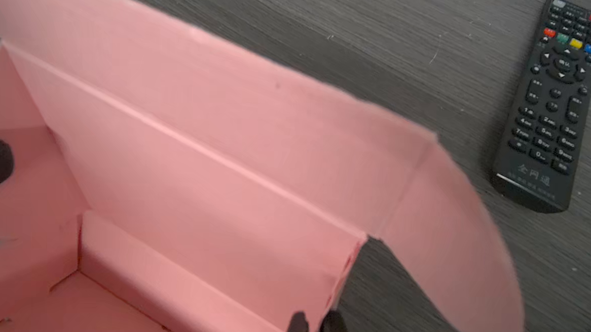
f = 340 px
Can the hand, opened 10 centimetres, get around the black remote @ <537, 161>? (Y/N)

Y

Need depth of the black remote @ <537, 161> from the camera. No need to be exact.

The camera is 21 centimetres from the black remote @ <537, 161>.

